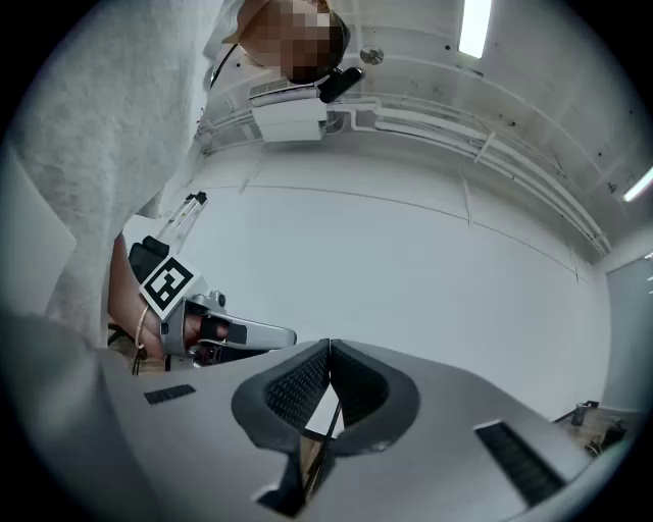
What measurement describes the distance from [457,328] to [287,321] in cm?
118.9

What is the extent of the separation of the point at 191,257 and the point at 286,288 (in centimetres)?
125.8

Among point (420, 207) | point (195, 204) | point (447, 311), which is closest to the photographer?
point (447, 311)

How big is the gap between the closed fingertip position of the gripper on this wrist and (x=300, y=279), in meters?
1.021

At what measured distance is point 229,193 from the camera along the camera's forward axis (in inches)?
63.55

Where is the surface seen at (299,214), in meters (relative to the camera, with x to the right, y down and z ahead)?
(-0.259, -0.422, 1.312)

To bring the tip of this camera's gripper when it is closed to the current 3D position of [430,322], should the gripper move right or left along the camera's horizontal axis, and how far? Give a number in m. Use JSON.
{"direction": "right", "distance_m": 0.681}

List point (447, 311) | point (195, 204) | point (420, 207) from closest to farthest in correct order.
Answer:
1. point (447, 311)
2. point (420, 207)
3. point (195, 204)

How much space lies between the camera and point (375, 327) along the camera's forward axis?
0.929 metres

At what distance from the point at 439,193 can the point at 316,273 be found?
4.453 feet

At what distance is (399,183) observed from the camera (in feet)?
4.256

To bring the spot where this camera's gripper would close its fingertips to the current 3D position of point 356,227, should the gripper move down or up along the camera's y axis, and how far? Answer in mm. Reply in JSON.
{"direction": "up", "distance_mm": 325}

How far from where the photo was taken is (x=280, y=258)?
1188 millimetres

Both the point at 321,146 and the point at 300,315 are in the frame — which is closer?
the point at 300,315

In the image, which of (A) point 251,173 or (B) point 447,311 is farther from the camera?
(A) point 251,173

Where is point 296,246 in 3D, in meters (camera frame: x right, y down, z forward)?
(-0.258, -0.127, 1.204)

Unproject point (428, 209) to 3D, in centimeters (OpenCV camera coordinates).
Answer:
(85.9, -45.7, 115.6)

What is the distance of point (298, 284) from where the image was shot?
109.5cm

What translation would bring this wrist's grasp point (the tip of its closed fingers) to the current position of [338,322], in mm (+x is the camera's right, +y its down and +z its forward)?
(70, 348, 867)

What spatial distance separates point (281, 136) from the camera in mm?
1475

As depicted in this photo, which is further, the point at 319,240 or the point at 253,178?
the point at 253,178

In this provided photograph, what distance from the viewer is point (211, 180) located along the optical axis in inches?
72.41

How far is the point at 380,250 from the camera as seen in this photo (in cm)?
109.6

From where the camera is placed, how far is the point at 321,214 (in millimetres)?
1276

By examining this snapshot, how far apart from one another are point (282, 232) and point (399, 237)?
95.7cm

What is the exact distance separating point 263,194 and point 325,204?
0.723m

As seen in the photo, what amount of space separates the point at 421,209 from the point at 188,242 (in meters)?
2.518
